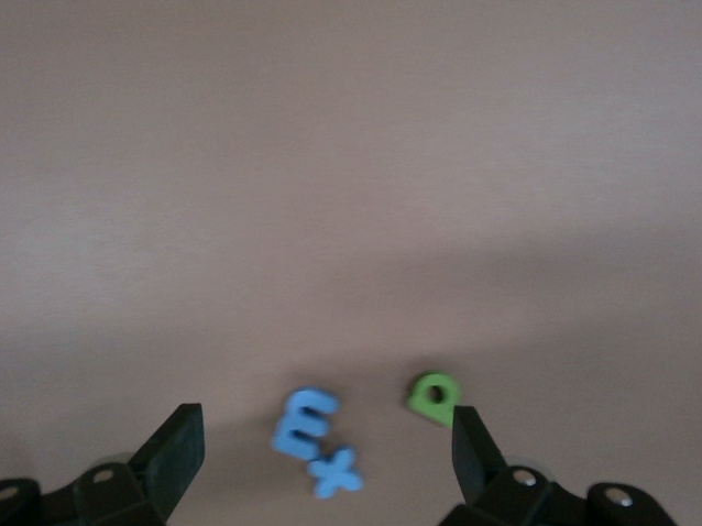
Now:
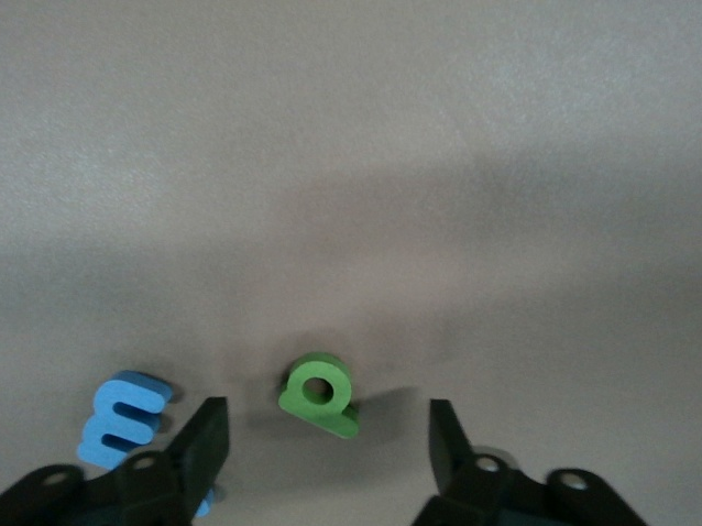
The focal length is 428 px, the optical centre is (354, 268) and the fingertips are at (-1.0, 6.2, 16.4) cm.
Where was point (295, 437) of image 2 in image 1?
[420, 428]
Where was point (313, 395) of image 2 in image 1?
[432, 397]
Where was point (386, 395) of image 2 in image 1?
[488, 399]
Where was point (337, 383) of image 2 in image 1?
[449, 389]
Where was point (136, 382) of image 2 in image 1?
[316, 392]
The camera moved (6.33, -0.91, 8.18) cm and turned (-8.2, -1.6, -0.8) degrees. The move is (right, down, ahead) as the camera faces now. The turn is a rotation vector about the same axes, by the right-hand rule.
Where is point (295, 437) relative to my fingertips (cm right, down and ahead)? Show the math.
In image 1: (420, 428)
Lens distortion: small
With the camera's turn undone = (420, 428) rotated by (8.2, 1.6, 0.8) degrees = (428, 363)
Disparity in x = 428 - 295 = 133 px
Pixels from centre = 428 - 354 = 74 px
Depth = (focal length × move right - pixels from centre × move ahead) / disparity = (428 × 6.33 - 74 × 8.18) / 133 = (2709.24 - 605.32) / 133 = 2103.92 / 133 = 15.8 cm
Right of the camera = (x - centre x) × depth / focal length = (295 - 354) × 15.8 / 428 = -2.2 cm
Down from the camera = (y - centre y) × depth / focal length = (437 - 268) × 15.8 / 428 = 6.2 cm
From the fingertips = (right, down, depth) - fingertips = (-2.2, 6.2, 15.8) - (-1.0, 6.2, 16.4) = (-1.2, 0.0, -0.6) cm
Between the fingers? yes
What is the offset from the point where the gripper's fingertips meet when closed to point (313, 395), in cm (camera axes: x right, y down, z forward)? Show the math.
In image 1: (432, 397)
Lens distortion: small
With the camera's turn undone = (432, 397) rotated by (8.2, 1.6, 0.8) degrees = (440, 334)
Disparity in x = 440 - 313 = 127 px
Pixels from centre = 440 - 354 = 86 px
Depth = (focal length × move right - pixels from centre × move ahead) / disparity = (428 × 6.33 - 86 × 8.18) / 127 = (2709.24 - 703.48) / 127 = 2005.76 / 127 = 15.8 cm
Right of the camera = (x - centre x) × depth / focal length = (313 - 354) × 15.8 / 428 = -1.5 cm
Down from the camera = (y - centre y) × depth / focal length = (395 - 268) × 15.8 / 428 = 4.7 cm
From the fingertips = (right, down, depth) - fingertips = (-1.5, 4.7, 15.8) - (-1.0, 6.2, 16.4) = (-0.5, -1.5, -0.6) cm
Between the fingers? maybe
